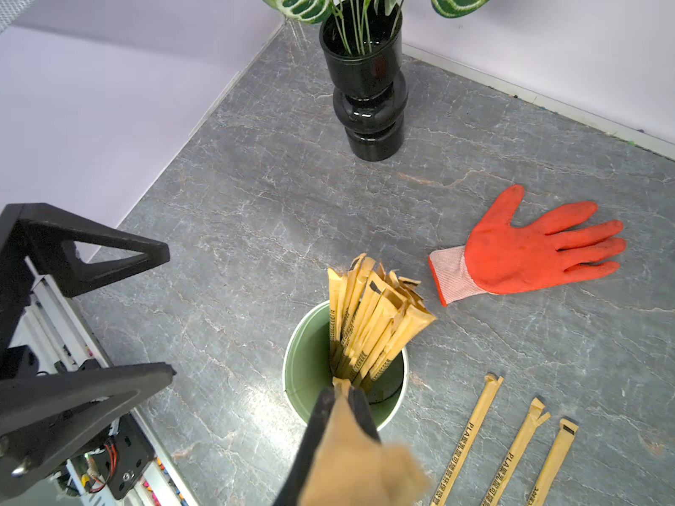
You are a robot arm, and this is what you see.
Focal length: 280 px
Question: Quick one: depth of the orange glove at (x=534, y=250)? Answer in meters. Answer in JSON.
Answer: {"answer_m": 0.358}

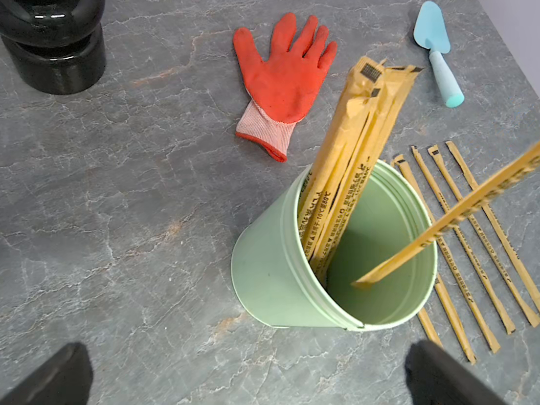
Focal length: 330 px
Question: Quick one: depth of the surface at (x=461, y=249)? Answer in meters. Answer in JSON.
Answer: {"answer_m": 0.452}

